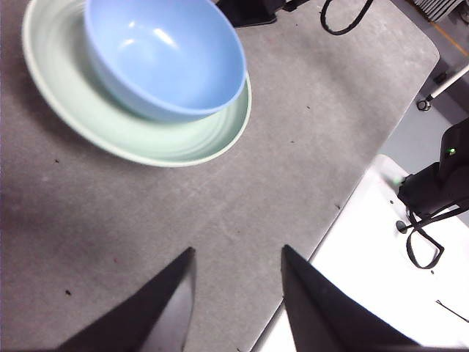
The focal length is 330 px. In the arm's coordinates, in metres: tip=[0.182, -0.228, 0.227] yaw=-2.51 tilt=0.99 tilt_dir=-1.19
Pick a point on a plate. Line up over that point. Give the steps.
Plate: pixel (147, 140)
Spot straight below the gripper: (156, 336)
Error right in the picture ≈ -0.038 m
Error up in the picture ≈ 0.180 m
Picture right, in the arm's axes = (cos(yaw), sin(yaw)) = (cos(-2.51), sin(-2.51)) = (-0.807, -0.590)
Picture up, in the arm's axes = (-sin(yaw), cos(yaw)) = (0.590, -0.807)
Move = error right × picture right + error up × picture up = -0.038 × (-0.807, -0.590) + 0.180 × (0.590, -0.807) = (0.137, -0.123) m
New position = tip + move = (0.182, -0.228) + (0.137, -0.123) = (0.319, -0.351) m
Length of the move = √(0.137² + (-0.123)²) = 0.184 m
Lined up before moving (within 0.02 m)? 0.184 ≥ 0.02, so no
